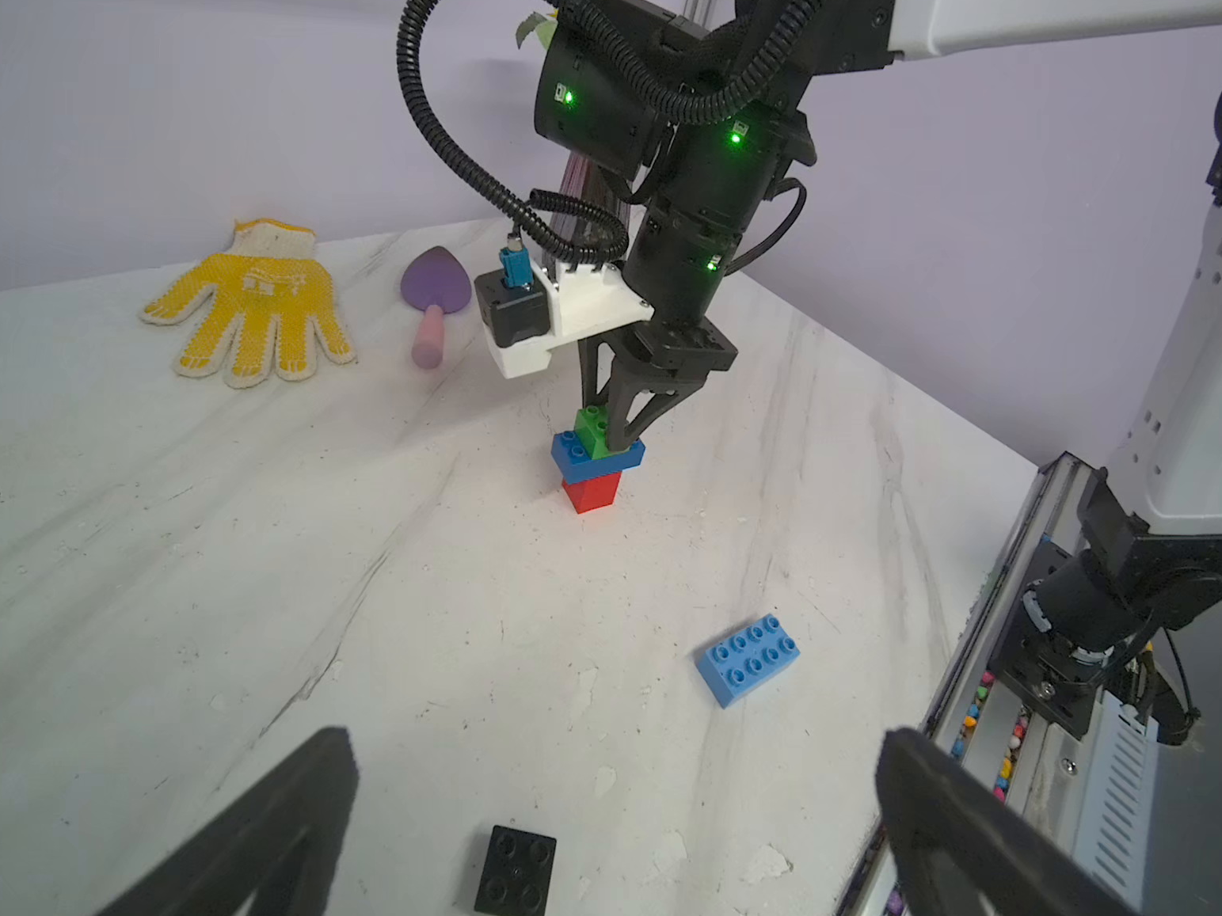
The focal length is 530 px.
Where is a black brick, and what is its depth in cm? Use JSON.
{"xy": [515, 872], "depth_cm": 24.9}
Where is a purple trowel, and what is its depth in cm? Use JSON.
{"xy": [435, 293], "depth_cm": 56.6}
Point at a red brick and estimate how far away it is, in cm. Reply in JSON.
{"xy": [590, 491], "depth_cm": 41.2}
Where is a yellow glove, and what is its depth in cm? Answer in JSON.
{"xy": [250, 304], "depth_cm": 48.4}
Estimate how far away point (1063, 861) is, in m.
0.07
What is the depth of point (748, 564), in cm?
43.1
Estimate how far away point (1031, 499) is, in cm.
59.9
